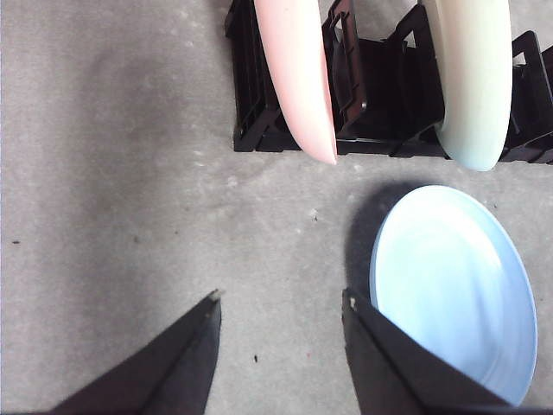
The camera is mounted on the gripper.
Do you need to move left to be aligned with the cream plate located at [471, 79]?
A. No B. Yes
A.
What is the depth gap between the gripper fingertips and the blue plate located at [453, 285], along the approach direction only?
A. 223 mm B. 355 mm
A.
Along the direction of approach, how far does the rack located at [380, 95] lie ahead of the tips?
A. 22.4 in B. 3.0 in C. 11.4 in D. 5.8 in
C.
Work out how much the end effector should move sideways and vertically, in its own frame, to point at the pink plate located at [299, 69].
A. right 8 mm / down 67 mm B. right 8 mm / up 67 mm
B.
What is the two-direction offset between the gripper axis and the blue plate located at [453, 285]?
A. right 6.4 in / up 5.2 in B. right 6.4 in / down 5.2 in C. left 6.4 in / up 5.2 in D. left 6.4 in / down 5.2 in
B.
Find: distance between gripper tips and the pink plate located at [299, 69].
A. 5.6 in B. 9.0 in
A.
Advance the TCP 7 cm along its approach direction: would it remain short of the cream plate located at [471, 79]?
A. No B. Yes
B.
